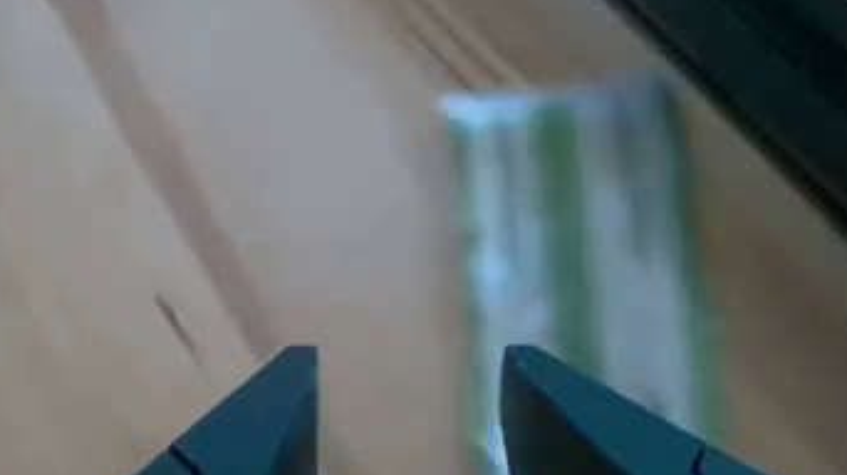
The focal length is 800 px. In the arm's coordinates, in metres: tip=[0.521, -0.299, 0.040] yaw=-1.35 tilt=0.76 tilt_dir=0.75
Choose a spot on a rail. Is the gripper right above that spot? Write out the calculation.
Rail: at (726, 28)
Going straight down, the gripper lands at: (492, 391)
Offset right in the image ≈ 0.043 m
Offset up in the image ≈ 0.055 m
Image right, in the arm's axes = (cos(yaw), sin(yaw)) = (cos(-1.35), sin(-1.35)) = (0.219, -0.976)
Image up, in the arm's axes = (-sin(yaw), cos(yaw)) = (0.976, 0.219)
Move = offset right × image right + offset up × image up = 0.043 × (0.219, -0.976) + 0.055 × (0.976, 0.219) = (0.063, -0.030) m
Goal = tip + move = (0.521, -0.299) + (0.063, -0.030) = (0.584, -0.329) m
Length of the move = √(0.063² + (-0.030)²) = 0.070 m
Lined up (within 0.02 m)? 0.070 ≥ 0.02, so no
